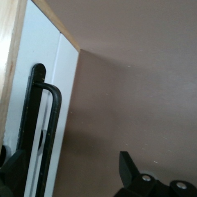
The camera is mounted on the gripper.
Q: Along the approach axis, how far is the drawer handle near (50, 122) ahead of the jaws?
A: 1.5 cm along the approach axis.
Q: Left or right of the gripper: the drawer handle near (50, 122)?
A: Left, that's it.
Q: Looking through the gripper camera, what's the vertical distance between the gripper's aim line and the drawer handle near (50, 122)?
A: I'd say 3.6 cm up.
